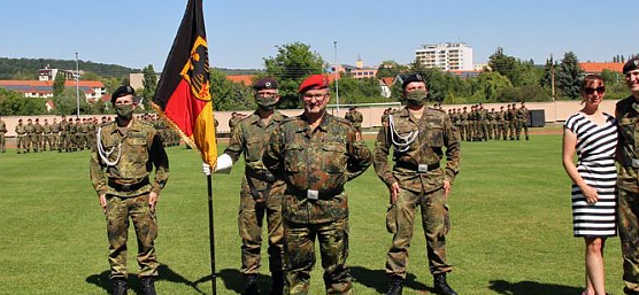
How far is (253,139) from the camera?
8377 millimetres

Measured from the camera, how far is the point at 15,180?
23227mm

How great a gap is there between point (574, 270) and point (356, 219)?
201 inches

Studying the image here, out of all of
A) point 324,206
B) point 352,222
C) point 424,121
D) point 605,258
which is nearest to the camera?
point 324,206

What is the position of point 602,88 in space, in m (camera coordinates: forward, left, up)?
(7.06, -2.47, 0.51)

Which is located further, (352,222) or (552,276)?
(352,222)

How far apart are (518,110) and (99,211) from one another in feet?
106

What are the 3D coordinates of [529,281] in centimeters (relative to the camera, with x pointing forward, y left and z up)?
(873, -226, -145)

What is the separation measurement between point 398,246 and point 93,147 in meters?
3.40

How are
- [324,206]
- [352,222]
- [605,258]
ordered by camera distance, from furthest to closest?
[352,222] > [605,258] > [324,206]

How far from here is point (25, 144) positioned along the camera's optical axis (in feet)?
148

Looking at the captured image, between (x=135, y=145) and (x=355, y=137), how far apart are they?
8.64ft

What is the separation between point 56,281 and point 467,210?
7.69 m

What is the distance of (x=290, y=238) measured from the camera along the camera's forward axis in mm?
6880

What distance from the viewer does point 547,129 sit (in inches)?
2245

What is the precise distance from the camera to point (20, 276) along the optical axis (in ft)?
31.3

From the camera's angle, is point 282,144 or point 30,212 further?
point 30,212

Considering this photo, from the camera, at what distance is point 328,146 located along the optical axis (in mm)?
6762

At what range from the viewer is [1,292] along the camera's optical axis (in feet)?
28.6

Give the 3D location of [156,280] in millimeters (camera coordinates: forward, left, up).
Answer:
(9250, 1877, -1538)

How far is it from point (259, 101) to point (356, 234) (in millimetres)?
4466

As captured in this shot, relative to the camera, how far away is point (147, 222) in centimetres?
831

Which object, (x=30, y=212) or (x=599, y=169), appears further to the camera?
(x=30, y=212)
